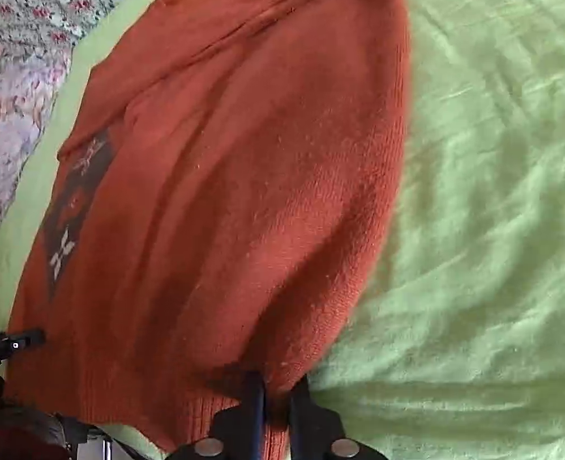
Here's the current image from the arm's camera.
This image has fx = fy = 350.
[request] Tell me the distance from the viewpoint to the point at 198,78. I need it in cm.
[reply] 26.5 cm.
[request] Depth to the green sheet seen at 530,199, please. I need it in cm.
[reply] 8.8 cm.
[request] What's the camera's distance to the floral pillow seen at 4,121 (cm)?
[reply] 59.3 cm.
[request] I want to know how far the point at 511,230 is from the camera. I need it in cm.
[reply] 8.8 cm.
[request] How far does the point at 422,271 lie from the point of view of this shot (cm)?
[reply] 10.0 cm.
